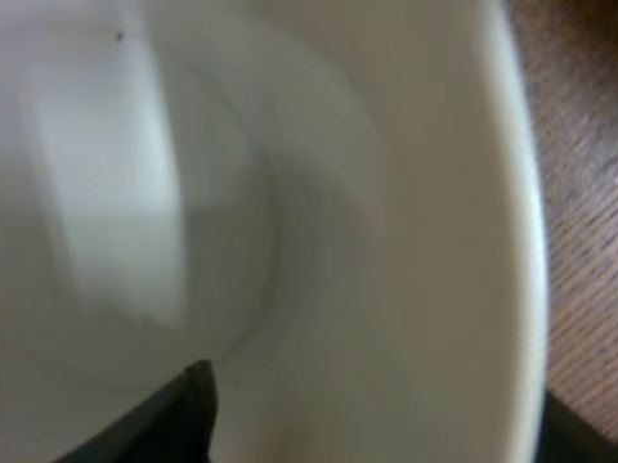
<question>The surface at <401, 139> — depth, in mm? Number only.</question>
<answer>91</answer>
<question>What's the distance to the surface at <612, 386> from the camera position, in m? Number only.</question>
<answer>0.100</answer>
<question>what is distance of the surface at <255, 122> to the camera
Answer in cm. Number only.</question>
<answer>9.6</answer>
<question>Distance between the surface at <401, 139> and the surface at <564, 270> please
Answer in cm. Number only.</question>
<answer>5.1</answer>
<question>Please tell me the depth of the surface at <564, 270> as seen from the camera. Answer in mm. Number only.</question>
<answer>95</answer>
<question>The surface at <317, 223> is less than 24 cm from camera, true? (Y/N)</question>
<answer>Y.</answer>
